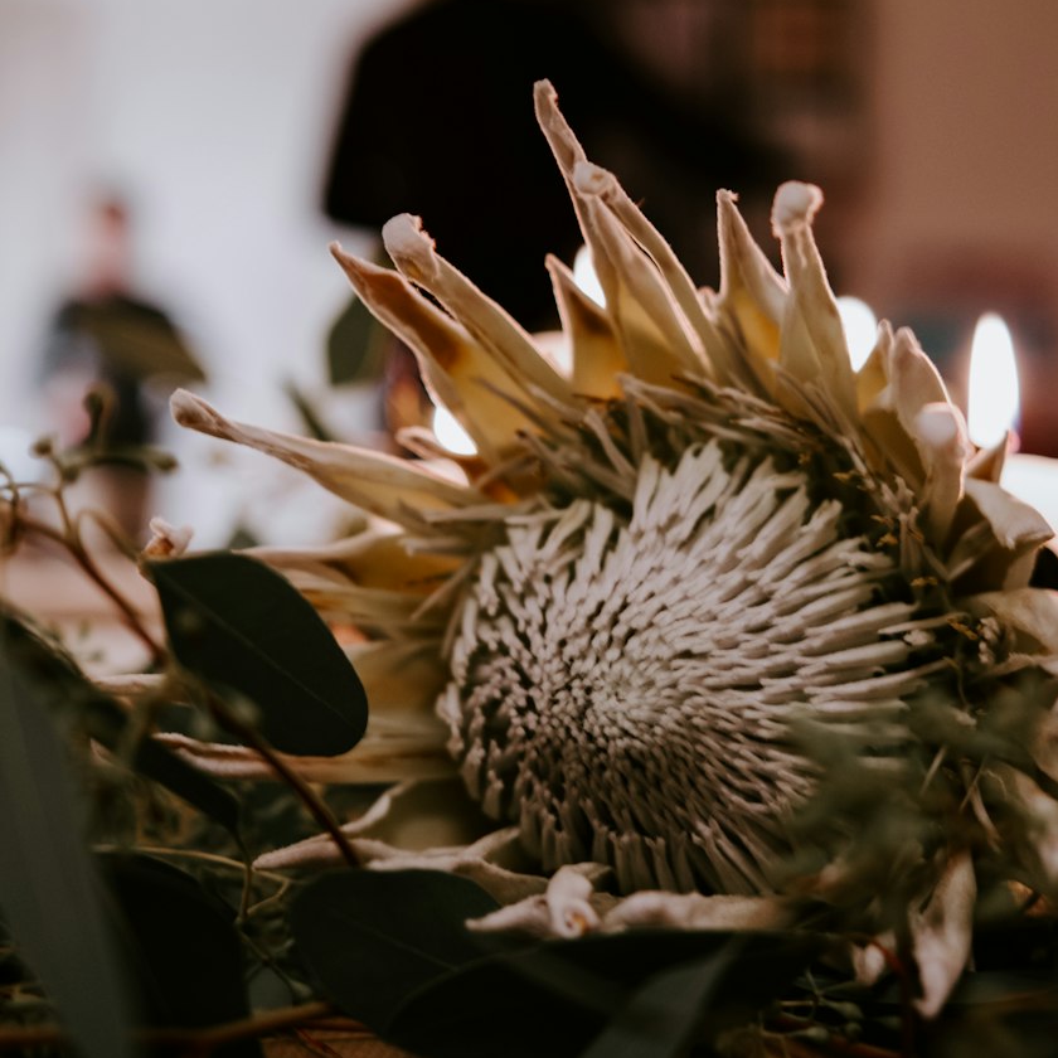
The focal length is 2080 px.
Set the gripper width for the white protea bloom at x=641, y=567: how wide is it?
6 inches
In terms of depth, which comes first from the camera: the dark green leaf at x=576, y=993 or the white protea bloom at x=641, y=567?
the dark green leaf
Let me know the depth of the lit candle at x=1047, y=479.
20 inches
